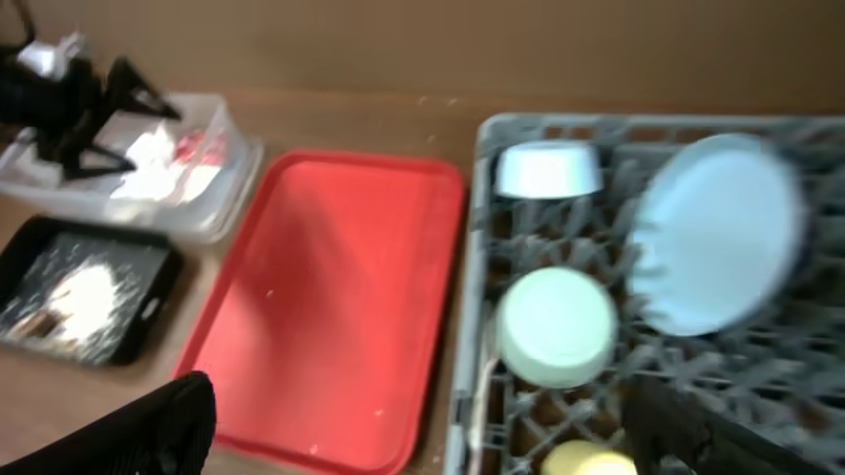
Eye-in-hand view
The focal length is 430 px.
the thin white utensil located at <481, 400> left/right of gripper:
right
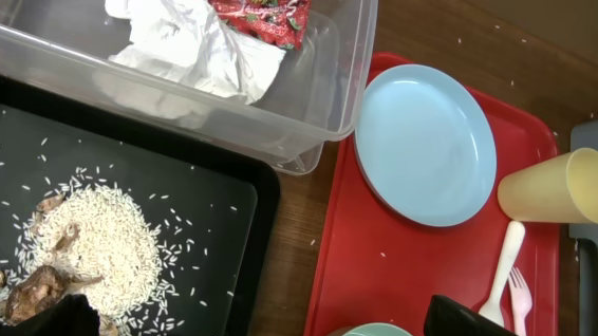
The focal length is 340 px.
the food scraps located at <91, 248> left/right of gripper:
left
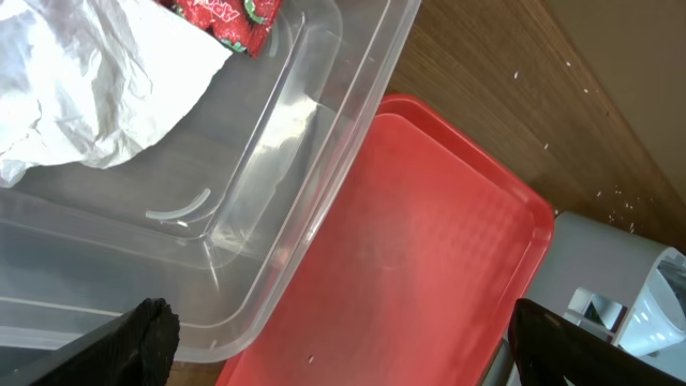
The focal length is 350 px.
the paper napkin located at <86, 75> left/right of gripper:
left
